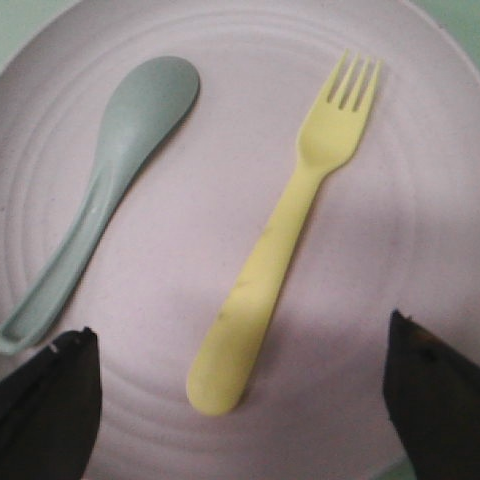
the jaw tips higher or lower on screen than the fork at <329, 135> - lower
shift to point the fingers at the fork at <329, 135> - 40 millimetres to the right, 33 millimetres up
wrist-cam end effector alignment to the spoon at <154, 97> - 37 millimetres to the left, 48 millimetres up
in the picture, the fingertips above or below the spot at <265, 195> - below
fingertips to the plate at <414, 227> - 119 millimetres
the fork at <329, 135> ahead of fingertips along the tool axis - 118 millimetres
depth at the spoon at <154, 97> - 219 millimetres
